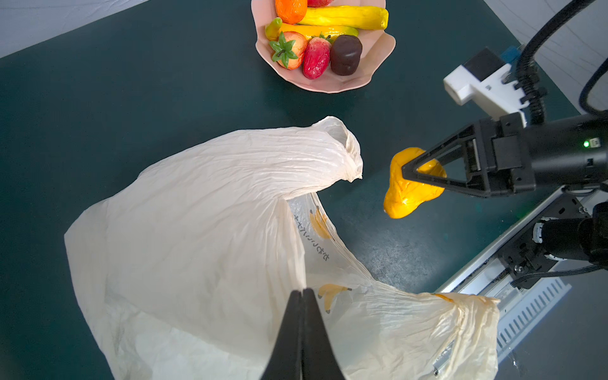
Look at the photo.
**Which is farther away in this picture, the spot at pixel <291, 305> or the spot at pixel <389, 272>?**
The spot at pixel <389, 272>

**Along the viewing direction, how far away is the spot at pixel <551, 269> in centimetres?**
36.6 cm

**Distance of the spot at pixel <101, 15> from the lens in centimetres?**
39.2 cm

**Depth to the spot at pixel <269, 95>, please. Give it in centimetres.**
39.3 cm

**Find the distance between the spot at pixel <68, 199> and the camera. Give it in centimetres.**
33.3 cm

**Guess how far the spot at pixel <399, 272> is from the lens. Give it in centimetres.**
35.4 cm

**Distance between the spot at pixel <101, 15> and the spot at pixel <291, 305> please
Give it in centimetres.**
58.3 cm

